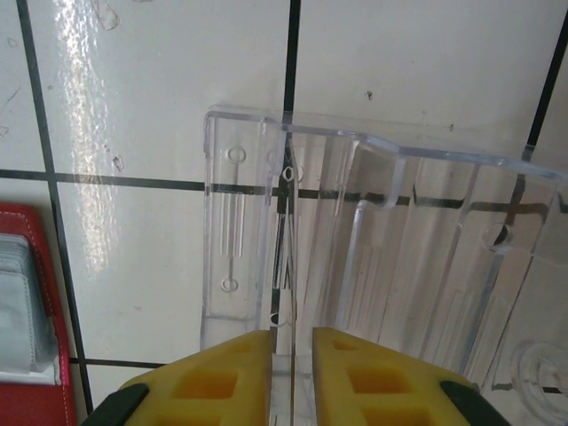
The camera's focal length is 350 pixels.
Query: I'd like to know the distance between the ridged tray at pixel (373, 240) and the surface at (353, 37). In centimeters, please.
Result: 8.3 cm.
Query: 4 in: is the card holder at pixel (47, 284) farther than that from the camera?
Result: Yes.
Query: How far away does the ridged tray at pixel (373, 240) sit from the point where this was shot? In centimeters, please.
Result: 15.7 cm.
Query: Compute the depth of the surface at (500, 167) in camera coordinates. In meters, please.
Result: 0.145 m.
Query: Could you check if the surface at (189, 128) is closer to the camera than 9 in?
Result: Yes.
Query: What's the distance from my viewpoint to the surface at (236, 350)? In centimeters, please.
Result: 7.7 cm.
